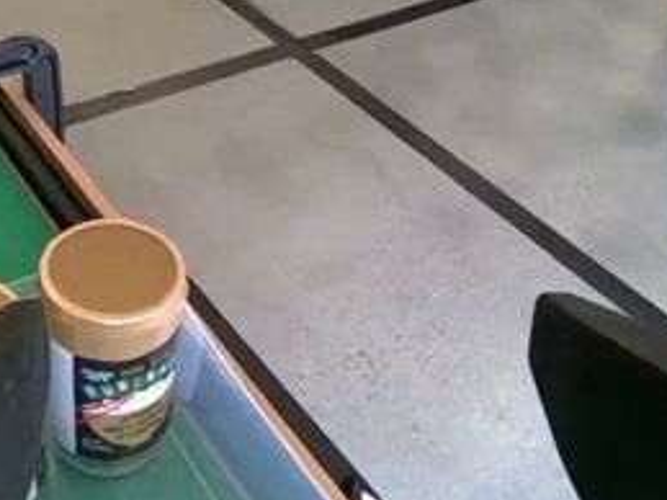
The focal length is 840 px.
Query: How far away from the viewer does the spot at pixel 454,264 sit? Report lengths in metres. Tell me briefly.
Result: Estimated at 1.76 m.
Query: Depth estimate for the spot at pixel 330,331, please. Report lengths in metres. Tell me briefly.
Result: Estimated at 1.57 m.
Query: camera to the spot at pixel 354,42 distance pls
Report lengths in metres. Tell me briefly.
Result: Looks like 2.31 m.
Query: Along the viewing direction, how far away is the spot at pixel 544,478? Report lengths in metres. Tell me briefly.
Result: Estimated at 1.44 m.
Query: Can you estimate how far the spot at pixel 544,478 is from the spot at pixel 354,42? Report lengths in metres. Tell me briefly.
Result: 1.31 m or so.
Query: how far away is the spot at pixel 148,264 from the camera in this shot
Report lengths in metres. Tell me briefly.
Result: Somewhere near 0.33 m.
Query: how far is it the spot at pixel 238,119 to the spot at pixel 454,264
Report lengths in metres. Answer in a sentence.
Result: My estimate is 0.61 m.
